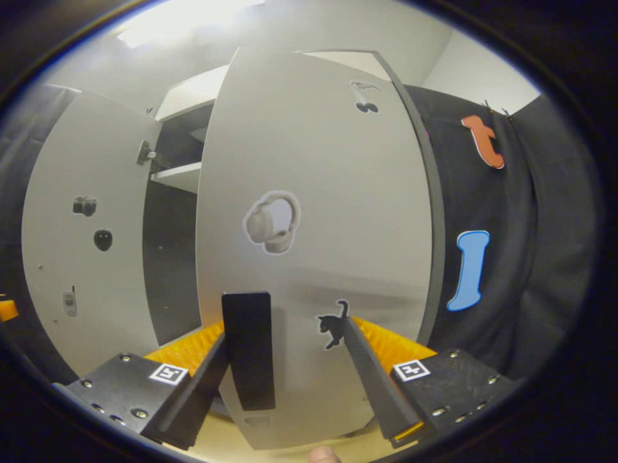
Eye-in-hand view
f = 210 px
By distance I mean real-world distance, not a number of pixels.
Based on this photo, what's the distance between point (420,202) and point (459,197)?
approx. 48.1 centimetres
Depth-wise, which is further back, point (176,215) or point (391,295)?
point (176,215)
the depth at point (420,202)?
approx. 22.4 centimetres
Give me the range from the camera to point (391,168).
approx. 21.7 centimetres
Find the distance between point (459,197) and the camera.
approx. 53.4 centimetres
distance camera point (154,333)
approx. 28.8 centimetres
